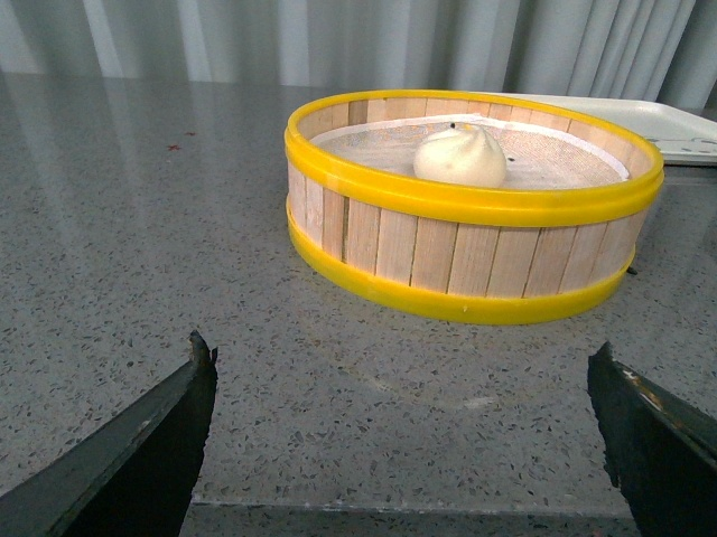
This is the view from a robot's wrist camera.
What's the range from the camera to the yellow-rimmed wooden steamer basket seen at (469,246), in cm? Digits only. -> 19.3
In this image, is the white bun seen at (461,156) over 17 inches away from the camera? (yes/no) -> no
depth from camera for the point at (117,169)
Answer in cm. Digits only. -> 36.7
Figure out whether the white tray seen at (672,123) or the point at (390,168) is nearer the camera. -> point at (390,168)
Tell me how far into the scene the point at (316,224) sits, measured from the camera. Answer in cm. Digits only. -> 23.2
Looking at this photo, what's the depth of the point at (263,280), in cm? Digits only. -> 23.9
